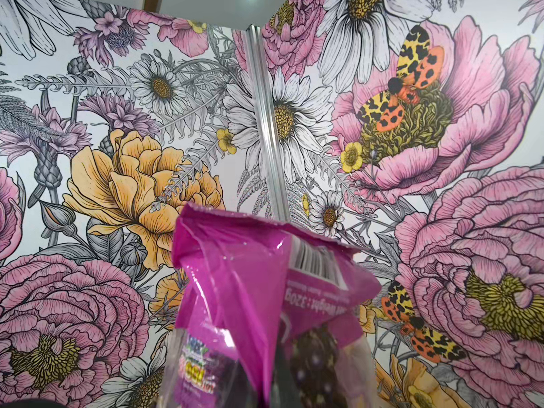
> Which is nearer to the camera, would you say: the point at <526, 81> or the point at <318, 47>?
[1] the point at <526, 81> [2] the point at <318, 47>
[1]
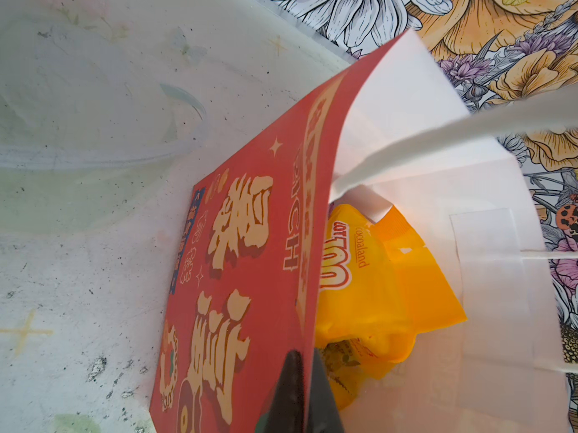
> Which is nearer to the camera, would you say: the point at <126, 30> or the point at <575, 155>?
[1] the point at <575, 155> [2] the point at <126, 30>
[2]
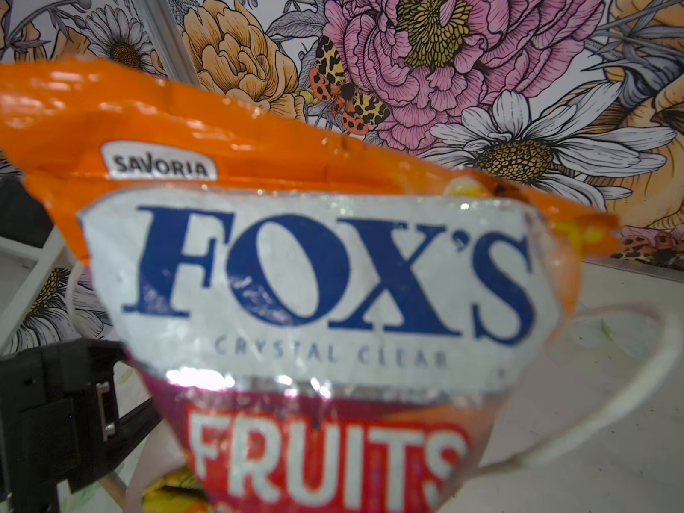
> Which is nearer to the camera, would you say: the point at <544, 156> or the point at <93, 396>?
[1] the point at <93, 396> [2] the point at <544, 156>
[1]
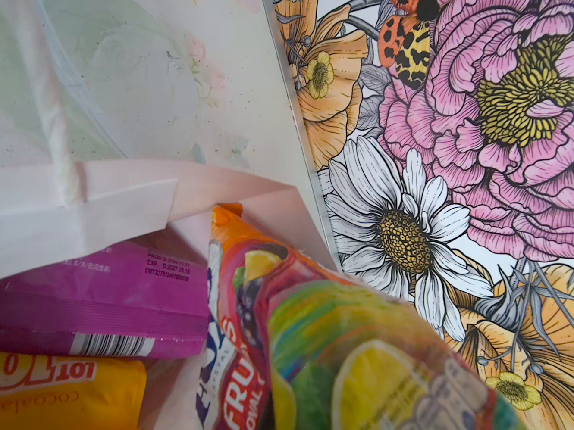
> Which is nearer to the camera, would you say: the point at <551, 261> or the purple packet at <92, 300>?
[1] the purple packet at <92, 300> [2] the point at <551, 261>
[1]
